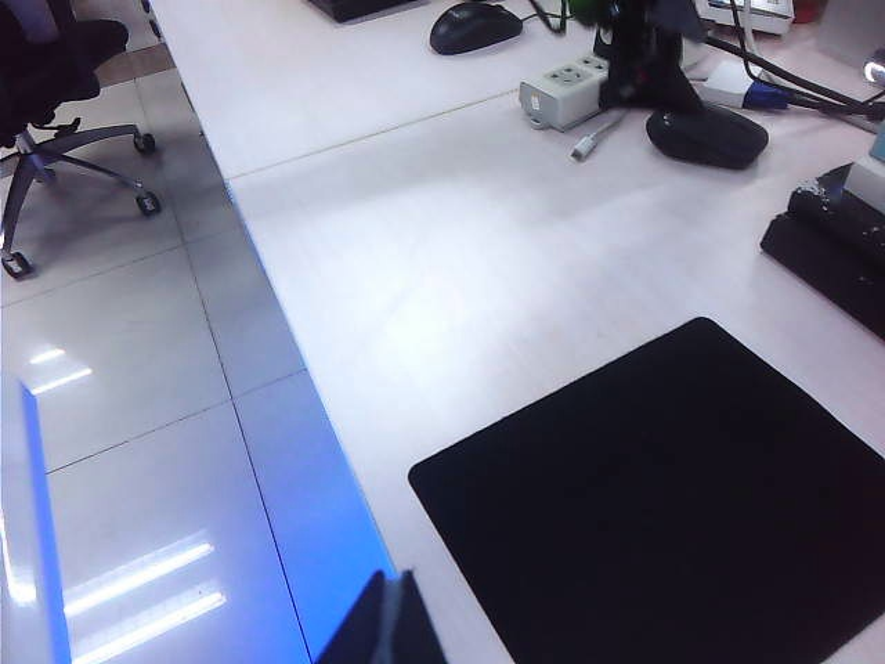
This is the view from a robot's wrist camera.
[request] Is less or more of the mouse found on the photo's left half than on its right half?
A) less
B) more
[reply] A)
[request] Would pushing the mouse to the left, as seen from the camera, move it toward the white power strip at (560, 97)?
A) no
B) yes
[reply] B)
